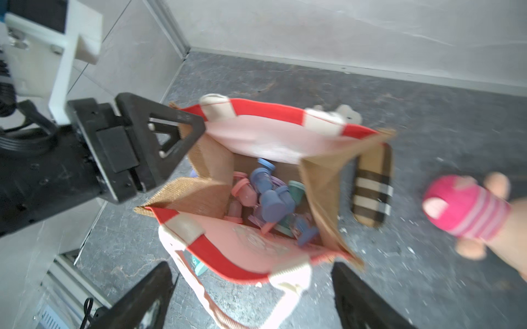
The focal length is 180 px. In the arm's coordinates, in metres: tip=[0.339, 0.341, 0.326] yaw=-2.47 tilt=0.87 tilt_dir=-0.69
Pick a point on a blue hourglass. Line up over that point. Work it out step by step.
Blue hourglass: pixel (272, 196)
Spot straight below the gripper: (291, 250)
Gap right in the image ≈ -0.021 m
Gap up in the image ≈ 0.082 m
Image right, in the arm's axes = (cos(yaw), sin(yaw)) = (cos(-2.47), sin(-2.47)) = (-0.783, -0.622)
Image up, in the arm's axes = (-sin(yaw), cos(yaw)) = (0.622, -0.783)
Move = gap right · image right + gap up · image up = -0.021 · (-0.783, -0.622) + 0.082 · (0.622, -0.783) = (0.067, -0.051) m
Target = tip + move = (0.339, 0.341) + (0.067, -0.051) = (0.406, 0.290) m
Length of the move = √(0.067² + (-0.051)²) = 0.084 m
Lined up already (within 0.02 m)? 0.084 ≥ 0.02, so no
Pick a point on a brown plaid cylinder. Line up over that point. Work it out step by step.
Brown plaid cylinder: pixel (371, 185)
Spot straight below the gripper: (291, 250)
Gap right in the image ≈ 0.156 m
Gap up in the image ≈ 0.107 m
Image right, in the arm's axes = (cos(yaw), sin(yaw)) = (cos(-2.47), sin(-2.47)) = (-0.783, -0.622)
Image up, in the arm's axes = (-sin(yaw), cos(yaw)) = (0.622, -0.783)
Move = gap right · image right + gap up · image up = 0.156 · (-0.783, -0.622) + 0.107 · (0.622, -0.783) = (-0.056, -0.181) m
Target = tip + move = (0.339, 0.341) + (-0.056, -0.181) = (0.283, 0.160) m
Length of the move = √((-0.056)² + (-0.181)²) = 0.189 m
Lined up already (within 0.02 m)? 0.189 ≥ 0.02, so no
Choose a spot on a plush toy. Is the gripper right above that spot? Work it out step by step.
Plush toy: pixel (468, 210)
Spot straight below the gripper: (291, 250)
Gap right in the image ≈ 0.268 m
Gap up in the image ≈ 0.057 m
Image right, in the arm's axes = (cos(yaw), sin(yaw)) = (cos(-2.47), sin(-2.47)) = (-0.783, -0.622)
Image up, in the arm's axes = (-sin(yaw), cos(yaw)) = (0.622, -0.783)
Move = gap right · image right + gap up · image up = 0.268 · (-0.783, -0.622) + 0.057 · (0.622, -0.783) = (-0.174, -0.211) m
Target = tip + move = (0.339, 0.341) + (-0.174, -0.211) = (0.165, 0.130) m
Length of the move = √((-0.174)² + (-0.211)²) = 0.273 m
Lined up (within 0.02 m)? 0.273 ≥ 0.02, so no
